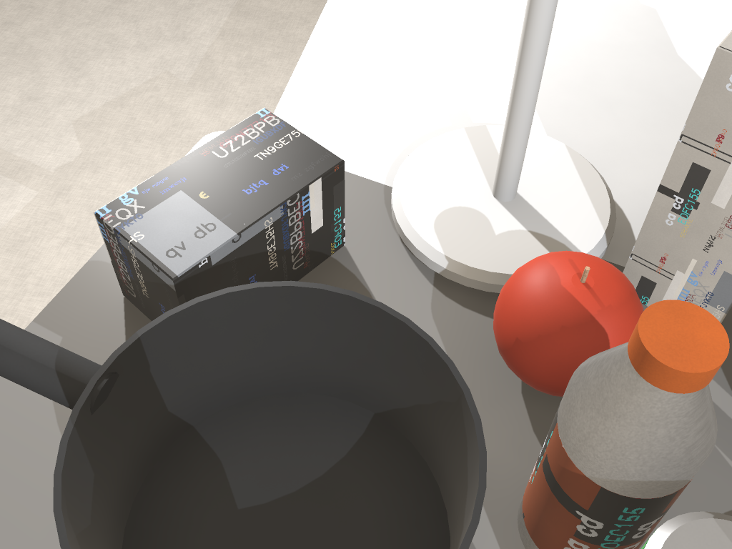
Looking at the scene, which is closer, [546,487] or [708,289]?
[546,487]

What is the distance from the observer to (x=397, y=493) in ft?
1.31

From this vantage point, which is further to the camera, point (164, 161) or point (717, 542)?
point (164, 161)

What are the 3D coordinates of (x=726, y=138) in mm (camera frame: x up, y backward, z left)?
(65, -379, -173)

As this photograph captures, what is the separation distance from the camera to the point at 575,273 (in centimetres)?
40.3

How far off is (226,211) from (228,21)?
160.1 cm

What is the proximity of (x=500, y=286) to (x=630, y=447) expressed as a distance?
0.658 feet

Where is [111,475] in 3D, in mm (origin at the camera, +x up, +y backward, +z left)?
(-92, -363, 117)

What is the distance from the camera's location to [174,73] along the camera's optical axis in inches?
69.56

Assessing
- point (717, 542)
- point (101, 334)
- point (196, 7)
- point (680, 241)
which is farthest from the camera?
point (196, 7)

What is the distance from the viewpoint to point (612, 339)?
0.39 metres

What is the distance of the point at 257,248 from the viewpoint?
0.44m

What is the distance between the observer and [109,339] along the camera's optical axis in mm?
461

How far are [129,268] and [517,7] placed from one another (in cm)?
43.0

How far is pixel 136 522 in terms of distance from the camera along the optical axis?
15.27 inches

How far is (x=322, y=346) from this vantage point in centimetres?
40.1

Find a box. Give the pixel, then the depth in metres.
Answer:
[227,216], 0.423 metres

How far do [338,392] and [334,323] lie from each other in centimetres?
6.0
